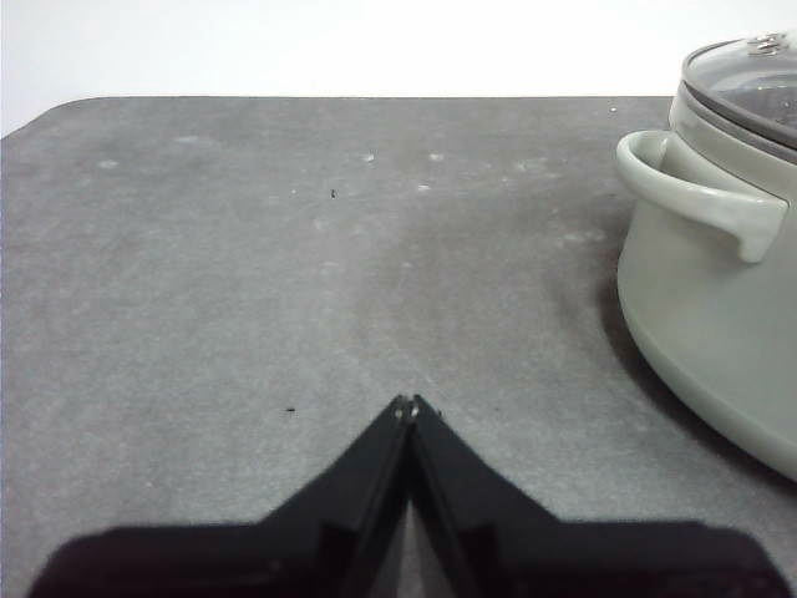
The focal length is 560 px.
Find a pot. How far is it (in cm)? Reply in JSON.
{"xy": [715, 249], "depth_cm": 21.8}
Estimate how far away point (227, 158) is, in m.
0.538
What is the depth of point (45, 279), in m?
0.365
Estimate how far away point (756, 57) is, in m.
0.263
